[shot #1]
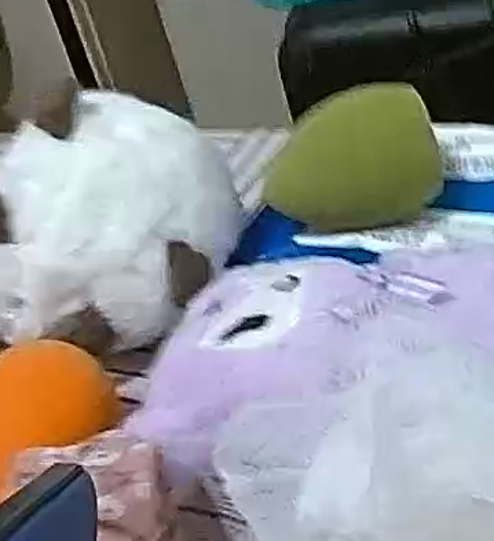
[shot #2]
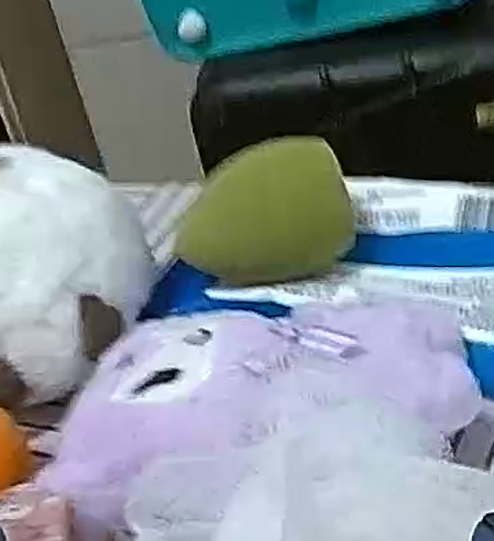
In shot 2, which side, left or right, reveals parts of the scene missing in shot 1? right
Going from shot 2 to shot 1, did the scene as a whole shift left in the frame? no
